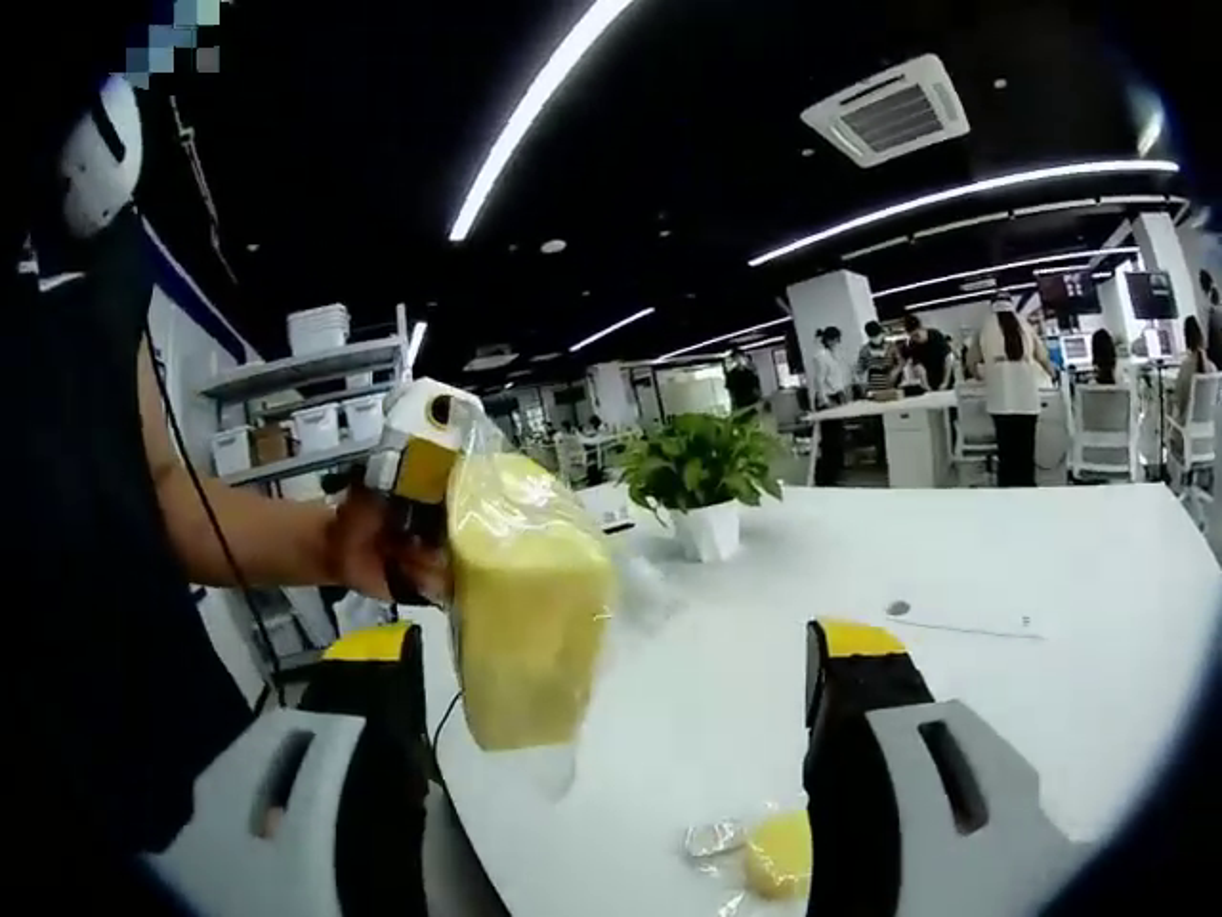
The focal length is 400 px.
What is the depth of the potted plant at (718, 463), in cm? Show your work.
True span ≈ 26.3 cm
Edge pixels: (668, 511), (759, 424)
Span in pixels = √((759 − 668)² + (511 − 424)²) = 126 px
Depth = focal length × true span ÷ span in pixels = 400 × 26.3 ÷ 126 = 83.5 cm
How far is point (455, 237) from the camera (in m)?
2.596
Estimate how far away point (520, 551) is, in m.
0.083
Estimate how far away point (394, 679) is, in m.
0.072
